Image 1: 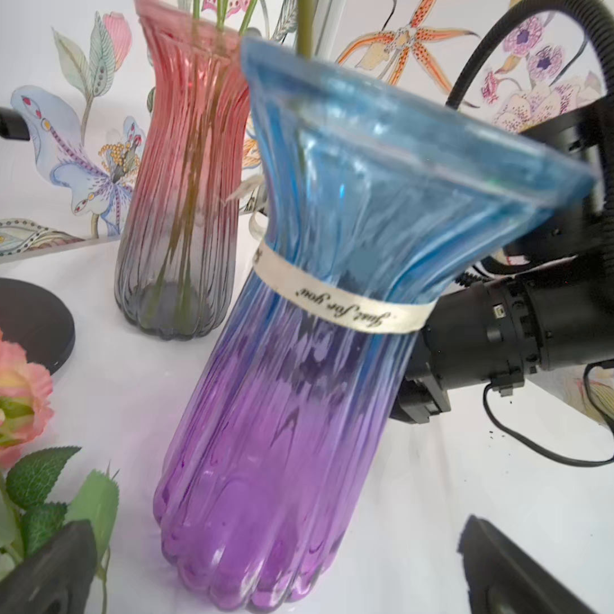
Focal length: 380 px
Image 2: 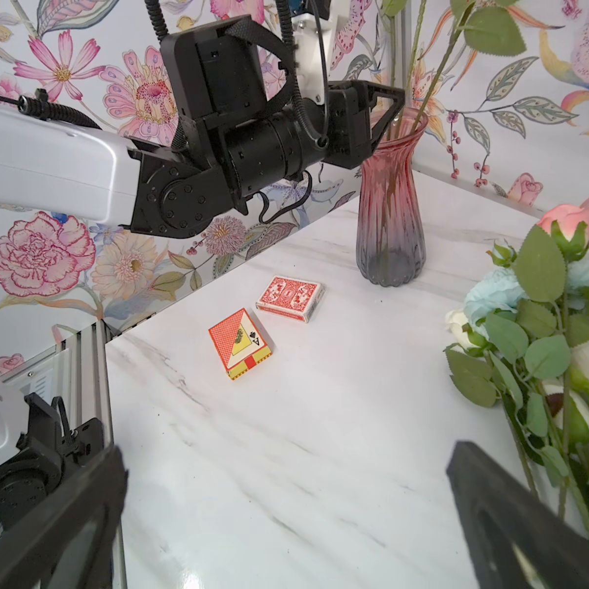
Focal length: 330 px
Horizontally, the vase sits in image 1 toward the left.
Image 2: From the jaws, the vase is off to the right as seen in the photo.
